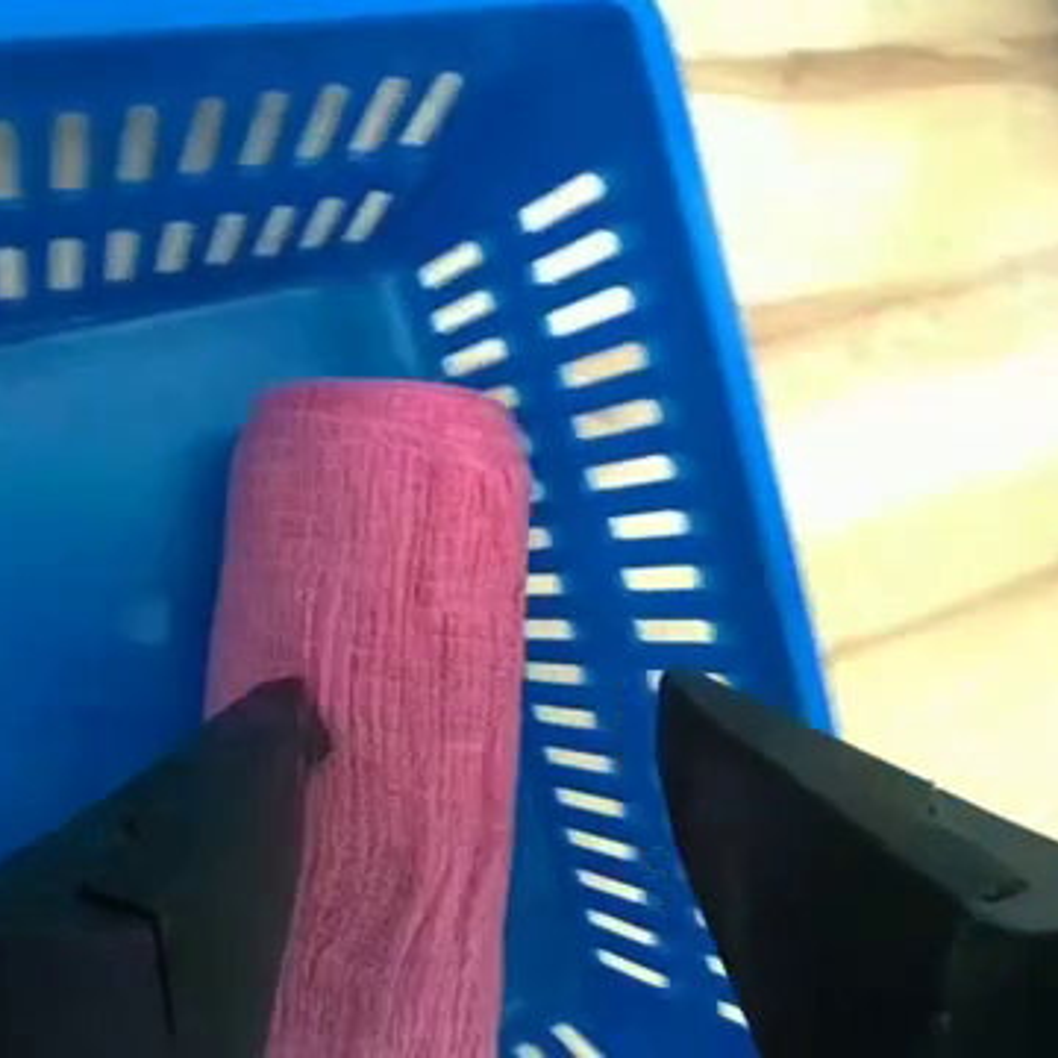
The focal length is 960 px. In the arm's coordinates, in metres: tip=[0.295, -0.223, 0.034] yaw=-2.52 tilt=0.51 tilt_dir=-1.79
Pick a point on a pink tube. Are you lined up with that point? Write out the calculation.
Pink tube: pixel (374, 677)
Spot straight below the gripper: (459, 695)
Error right in the image ≈ -0.010 m
Error up in the image ≈ 0.003 m
Image right, in the arm's axes = (cos(yaw), sin(yaw)) = (cos(-2.52), sin(-2.52)) = (-0.813, -0.582)
Image up, in the arm's axes = (-sin(yaw), cos(yaw)) = (0.582, -0.813)
Move = error right × image right + error up × image up = -0.010 × (-0.813, -0.582) + 0.003 × (0.582, -0.813) = (0.010, 0.003) m
Goal = tip + move = (0.295, -0.223) + (0.010, 0.003) = (0.305, -0.220) m
Distance to move = √(0.010² + 0.003²) = 0.010 m
Lined up (within 0.02 m)? 0.010 < 0.02, so yes
